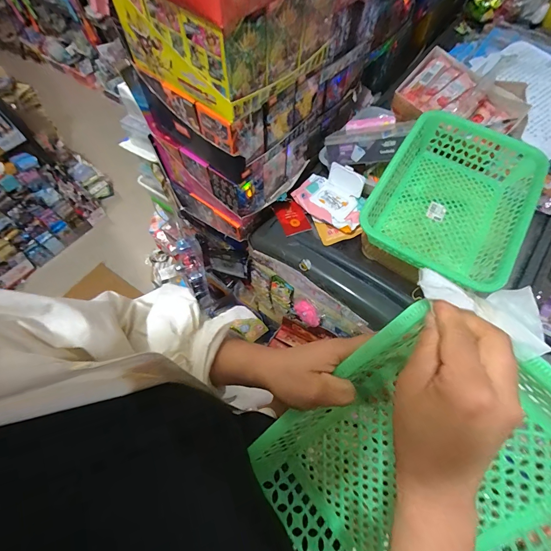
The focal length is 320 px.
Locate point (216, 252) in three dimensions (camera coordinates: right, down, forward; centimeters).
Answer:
(-13.7, -5.4, 74.1)

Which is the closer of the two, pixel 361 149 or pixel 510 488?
pixel 510 488

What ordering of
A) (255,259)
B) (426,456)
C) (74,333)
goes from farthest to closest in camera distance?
(255,259) > (74,333) > (426,456)

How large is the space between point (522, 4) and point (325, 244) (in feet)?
3.59

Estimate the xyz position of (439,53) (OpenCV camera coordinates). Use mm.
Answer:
(341, -462, 647)

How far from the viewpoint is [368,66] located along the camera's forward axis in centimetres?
78.7

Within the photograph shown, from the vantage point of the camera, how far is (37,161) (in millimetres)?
1484

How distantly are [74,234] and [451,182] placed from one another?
1.73 metres

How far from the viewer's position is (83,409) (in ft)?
0.69

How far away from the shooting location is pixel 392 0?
67.9cm

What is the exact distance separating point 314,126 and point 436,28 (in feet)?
2.35

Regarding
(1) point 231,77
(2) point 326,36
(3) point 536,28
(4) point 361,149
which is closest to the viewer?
(1) point 231,77

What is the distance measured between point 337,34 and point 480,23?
0.86 meters

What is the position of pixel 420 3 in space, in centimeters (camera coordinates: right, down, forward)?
(36.1, -67.8, 77.2)

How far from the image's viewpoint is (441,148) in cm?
60.6

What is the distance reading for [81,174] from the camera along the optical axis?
1.68 meters

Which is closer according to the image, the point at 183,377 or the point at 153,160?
the point at 183,377

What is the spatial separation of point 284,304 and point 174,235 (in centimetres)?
44.5

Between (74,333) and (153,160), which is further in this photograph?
(153,160)

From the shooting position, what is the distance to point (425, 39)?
982 mm

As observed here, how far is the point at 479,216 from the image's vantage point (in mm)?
567

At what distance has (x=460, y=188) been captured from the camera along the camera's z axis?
0.59 m

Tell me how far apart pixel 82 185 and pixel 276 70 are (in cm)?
153.6
